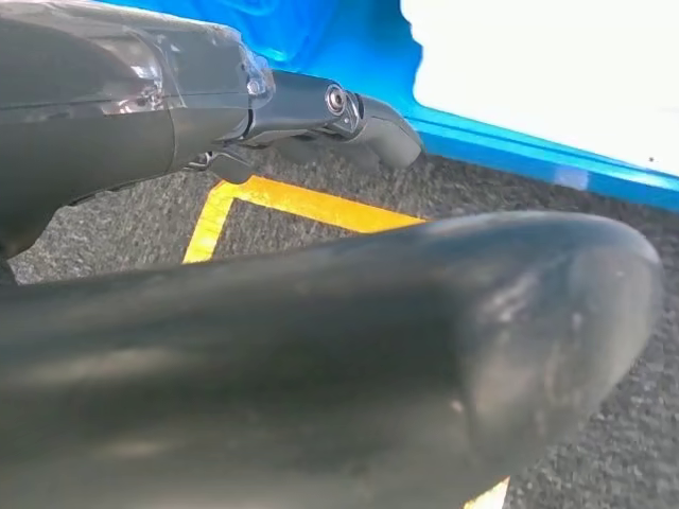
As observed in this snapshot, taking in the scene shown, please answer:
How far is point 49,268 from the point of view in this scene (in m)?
0.619

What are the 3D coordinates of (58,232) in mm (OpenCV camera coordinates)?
(-403, -31, 632)

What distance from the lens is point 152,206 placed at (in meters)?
0.623

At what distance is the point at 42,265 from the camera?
24.44 inches

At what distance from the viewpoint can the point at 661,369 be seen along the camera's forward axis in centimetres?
52.7

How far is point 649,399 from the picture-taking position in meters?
0.521

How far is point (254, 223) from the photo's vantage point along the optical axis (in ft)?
1.981

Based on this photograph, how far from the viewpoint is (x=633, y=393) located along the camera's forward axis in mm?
524

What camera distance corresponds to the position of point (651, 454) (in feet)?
1.671

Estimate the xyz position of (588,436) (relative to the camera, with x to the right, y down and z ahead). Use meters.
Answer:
(0.276, 0.203, 0.517)

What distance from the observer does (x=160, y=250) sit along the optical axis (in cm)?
61.2
